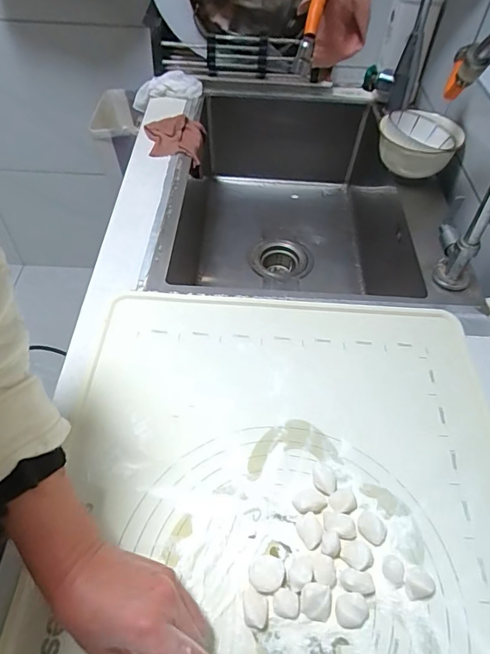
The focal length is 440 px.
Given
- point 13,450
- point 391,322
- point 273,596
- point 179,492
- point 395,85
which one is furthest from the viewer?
point 395,85

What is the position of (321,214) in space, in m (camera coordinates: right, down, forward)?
(0.172, -0.253, 0.996)

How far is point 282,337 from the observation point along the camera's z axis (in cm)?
54.2

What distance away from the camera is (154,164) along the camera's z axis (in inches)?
30.26

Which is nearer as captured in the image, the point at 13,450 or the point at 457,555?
the point at 13,450

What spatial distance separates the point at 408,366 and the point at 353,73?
29.49 inches

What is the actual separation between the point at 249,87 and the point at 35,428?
0.865 m

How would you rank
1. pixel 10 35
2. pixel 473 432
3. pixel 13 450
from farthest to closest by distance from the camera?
1. pixel 10 35
2. pixel 473 432
3. pixel 13 450

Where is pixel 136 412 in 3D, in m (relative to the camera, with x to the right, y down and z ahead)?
(-0.117, 0.093, 0.478)

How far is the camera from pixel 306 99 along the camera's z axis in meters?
0.947

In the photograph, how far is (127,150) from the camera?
3.182 feet

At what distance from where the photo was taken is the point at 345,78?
3.236 ft

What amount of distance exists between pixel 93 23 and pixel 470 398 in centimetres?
105.9

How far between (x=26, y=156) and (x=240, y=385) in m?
1.126

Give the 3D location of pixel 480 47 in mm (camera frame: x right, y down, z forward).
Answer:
(270, -320, 509)

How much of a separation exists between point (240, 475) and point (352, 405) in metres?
0.147

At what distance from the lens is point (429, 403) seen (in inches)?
19.42

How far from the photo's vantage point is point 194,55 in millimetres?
889

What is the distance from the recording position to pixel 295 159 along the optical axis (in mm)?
1118

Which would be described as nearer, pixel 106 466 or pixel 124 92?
pixel 106 466

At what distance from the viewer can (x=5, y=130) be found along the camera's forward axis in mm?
1213

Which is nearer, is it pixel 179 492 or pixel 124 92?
pixel 179 492

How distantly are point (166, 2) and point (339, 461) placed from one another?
0.904m
